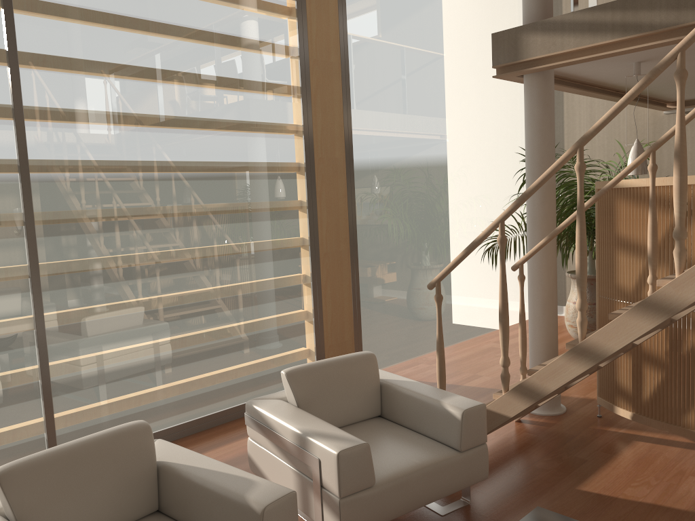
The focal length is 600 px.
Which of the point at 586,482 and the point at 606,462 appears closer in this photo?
the point at 586,482

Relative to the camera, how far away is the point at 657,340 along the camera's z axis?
3.67 m

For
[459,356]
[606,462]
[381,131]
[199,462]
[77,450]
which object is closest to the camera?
[77,450]

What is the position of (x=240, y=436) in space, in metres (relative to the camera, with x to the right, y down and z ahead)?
(-0.74, 1.23, 4.19)

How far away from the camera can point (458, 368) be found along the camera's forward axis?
18.3 feet

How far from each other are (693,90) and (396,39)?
2879mm

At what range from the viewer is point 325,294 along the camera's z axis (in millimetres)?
5122

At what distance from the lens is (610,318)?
2.79 meters

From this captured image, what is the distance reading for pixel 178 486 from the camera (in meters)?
2.34

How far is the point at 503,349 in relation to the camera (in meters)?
3.15

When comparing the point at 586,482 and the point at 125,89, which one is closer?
the point at 586,482

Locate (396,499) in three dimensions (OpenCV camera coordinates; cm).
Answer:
(21, 105, 264)

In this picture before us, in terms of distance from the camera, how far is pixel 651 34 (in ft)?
11.4

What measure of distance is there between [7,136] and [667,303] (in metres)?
3.50

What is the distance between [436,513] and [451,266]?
128cm

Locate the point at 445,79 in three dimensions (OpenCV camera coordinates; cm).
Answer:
(101, -187, 621)

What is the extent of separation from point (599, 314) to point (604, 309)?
0.22 feet

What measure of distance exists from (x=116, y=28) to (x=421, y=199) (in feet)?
10.6

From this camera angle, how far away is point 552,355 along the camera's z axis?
14.1 feet

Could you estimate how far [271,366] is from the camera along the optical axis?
187 inches

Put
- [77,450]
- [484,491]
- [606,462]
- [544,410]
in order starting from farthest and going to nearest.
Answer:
[544,410] → [606,462] → [484,491] → [77,450]

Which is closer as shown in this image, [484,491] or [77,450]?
[77,450]

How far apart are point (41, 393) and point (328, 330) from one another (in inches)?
90.6
